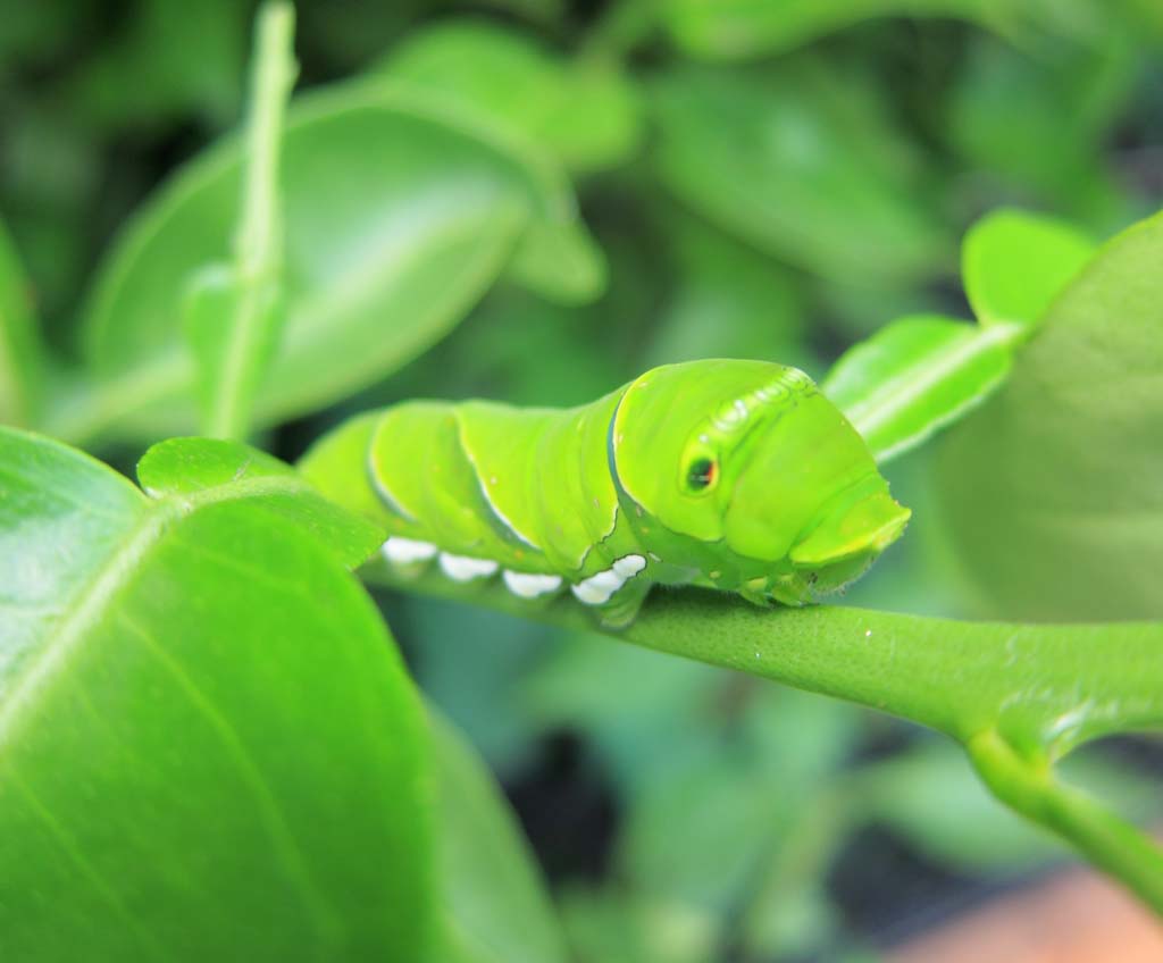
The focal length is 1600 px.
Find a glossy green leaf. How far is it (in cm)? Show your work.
Position in the image: (342, 257)
Edge pixels: (53, 420), (551, 169)
Span in the image = sqrt((551 - 53)^2 + (420 - 169)^2) = 558 px
Physical span: about 4.8 cm
Distance from the camera = focal length * physical span / span in the image = 1600 * 4.8 / 558 = 13.8 cm
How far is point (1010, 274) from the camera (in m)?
0.098
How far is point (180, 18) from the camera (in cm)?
17.6
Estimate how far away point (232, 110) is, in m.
0.183
